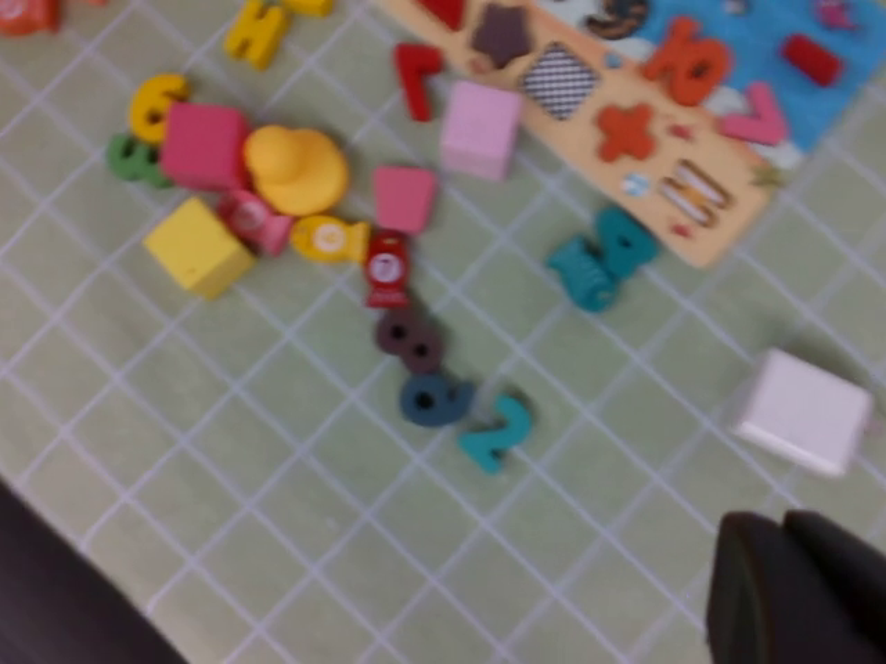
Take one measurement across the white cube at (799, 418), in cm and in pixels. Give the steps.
True span ≈ 4.9 cm
Edges: (782, 456), (823, 370)
Apparent span = √((823 − 782)² + (456 − 370)²) = 95 px
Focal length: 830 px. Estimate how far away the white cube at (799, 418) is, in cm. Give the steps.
Depth = focal length × true span ÷ apparent span = 830 × 4.9 ÷ 95 = 42.8 cm
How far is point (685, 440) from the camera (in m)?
0.447
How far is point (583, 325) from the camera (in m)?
0.456
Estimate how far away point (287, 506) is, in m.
0.445
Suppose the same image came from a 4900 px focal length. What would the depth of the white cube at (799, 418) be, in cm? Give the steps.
Depth = focal length × true span ÷ apparent span = 4900 × 4.9 ÷ 95 = 252.7 cm
